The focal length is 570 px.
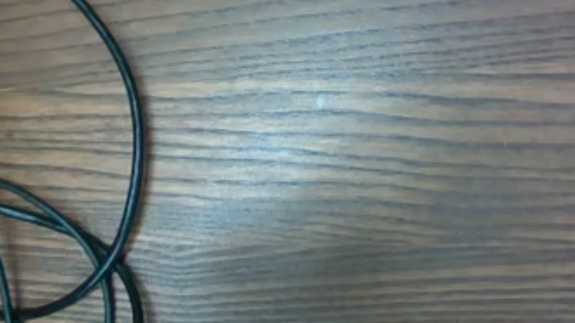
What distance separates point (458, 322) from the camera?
0.244 m

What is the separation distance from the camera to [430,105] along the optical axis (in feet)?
0.811

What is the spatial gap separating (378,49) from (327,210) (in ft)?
0.232

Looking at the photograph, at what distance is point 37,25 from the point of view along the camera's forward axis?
0.254 metres

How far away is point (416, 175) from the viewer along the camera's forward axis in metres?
0.246

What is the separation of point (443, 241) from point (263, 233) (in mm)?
74

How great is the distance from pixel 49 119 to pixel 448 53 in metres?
0.177

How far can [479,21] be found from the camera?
24.8 cm

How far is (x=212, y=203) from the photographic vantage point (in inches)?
9.78

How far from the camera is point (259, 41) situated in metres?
0.250

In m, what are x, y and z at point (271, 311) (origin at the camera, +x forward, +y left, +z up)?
(0.246, 0.007, -0.066)

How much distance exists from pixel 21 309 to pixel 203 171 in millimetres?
109

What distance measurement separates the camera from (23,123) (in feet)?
0.828

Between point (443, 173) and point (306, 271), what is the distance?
69 mm

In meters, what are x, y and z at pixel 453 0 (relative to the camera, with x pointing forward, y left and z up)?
(0.248, -0.066, 0.065)

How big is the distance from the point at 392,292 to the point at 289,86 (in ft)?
0.321

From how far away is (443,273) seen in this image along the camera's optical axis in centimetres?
24.5

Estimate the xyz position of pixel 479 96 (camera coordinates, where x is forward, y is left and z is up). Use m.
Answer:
(0.247, -0.077, 0.026)
